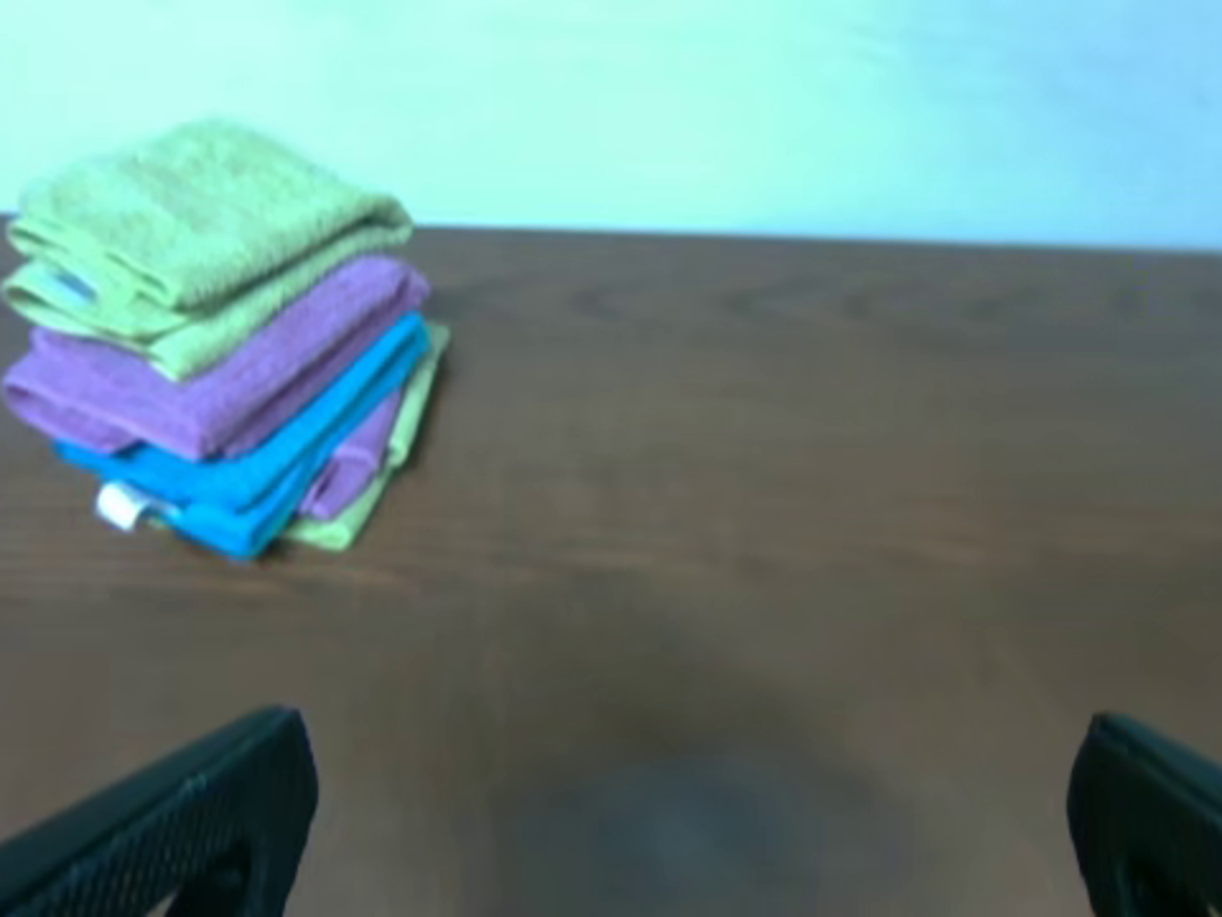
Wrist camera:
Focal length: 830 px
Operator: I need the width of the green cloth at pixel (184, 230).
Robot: 143 mm.
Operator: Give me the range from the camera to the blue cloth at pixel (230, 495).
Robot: 355 mm.
